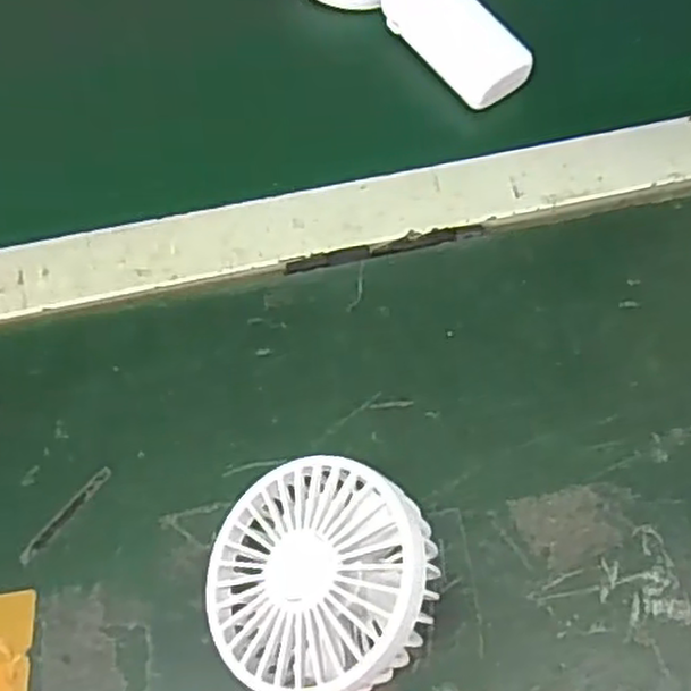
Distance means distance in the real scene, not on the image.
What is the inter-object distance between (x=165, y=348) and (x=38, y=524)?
0.097m

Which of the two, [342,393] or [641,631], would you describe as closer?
[641,631]

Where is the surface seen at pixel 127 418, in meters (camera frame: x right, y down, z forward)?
(-0.100, 0.034, 0.389)

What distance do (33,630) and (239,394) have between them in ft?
0.431

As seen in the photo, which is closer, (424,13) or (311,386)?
(311,386)

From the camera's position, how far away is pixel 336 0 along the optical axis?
47.8 centimetres

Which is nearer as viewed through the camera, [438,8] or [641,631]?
[641,631]

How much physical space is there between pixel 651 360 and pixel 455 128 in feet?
0.591

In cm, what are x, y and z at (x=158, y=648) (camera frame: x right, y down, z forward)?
(-7.7, 12.6, 34.6)

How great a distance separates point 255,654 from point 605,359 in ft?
0.697

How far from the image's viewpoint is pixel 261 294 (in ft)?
1.357

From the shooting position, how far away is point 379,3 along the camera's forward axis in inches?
18.57

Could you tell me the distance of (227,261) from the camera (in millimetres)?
417

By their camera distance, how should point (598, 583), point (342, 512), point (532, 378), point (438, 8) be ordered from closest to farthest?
point (342, 512) → point (598, 583) → point (532, 378) → point (438, 8)

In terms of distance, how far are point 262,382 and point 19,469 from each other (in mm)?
115

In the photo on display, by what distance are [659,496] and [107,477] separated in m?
0.253

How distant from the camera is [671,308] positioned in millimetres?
398

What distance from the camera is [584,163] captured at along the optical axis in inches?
16.84

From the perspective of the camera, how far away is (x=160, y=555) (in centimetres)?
36.2

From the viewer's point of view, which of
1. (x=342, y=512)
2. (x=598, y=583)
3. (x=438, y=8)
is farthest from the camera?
(x=438, y=8)

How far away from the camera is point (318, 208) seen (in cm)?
42.4

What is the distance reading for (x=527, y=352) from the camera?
391mm

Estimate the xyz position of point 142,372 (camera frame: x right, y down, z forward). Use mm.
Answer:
(-96, 13, 398)
